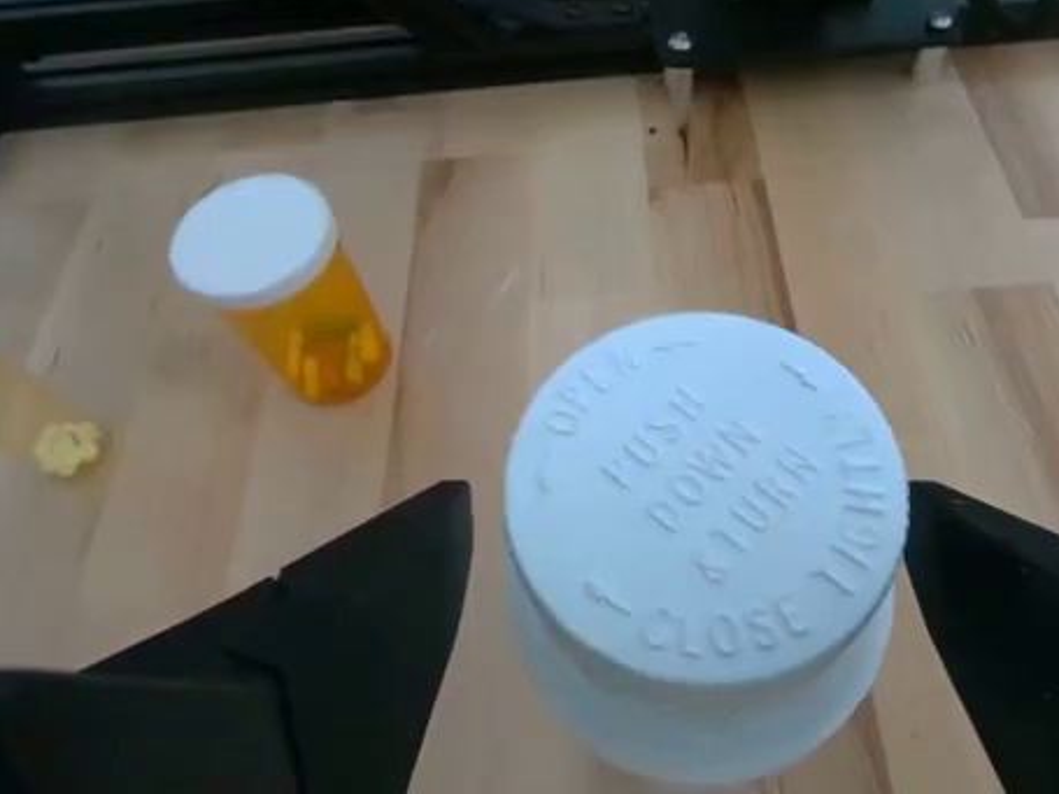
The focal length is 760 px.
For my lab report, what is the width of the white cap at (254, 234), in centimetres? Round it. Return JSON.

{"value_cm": 4}

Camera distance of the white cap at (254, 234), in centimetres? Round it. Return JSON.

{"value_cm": 21}

